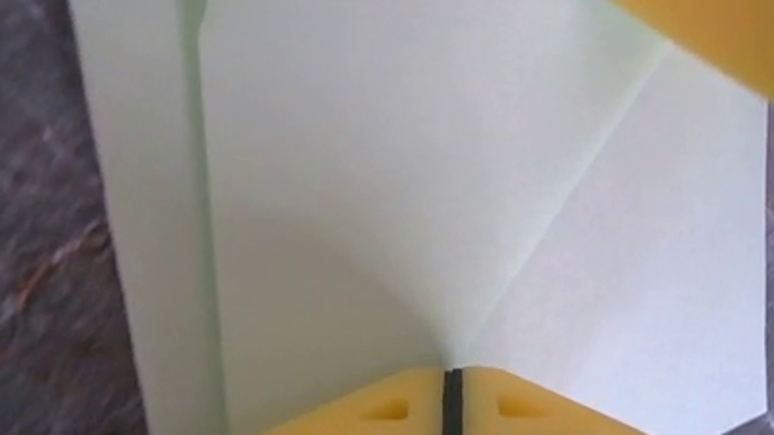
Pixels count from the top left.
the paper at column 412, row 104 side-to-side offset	0.5 cm to the left
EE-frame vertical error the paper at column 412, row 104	3.6 cm up
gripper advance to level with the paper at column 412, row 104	1.1 cm
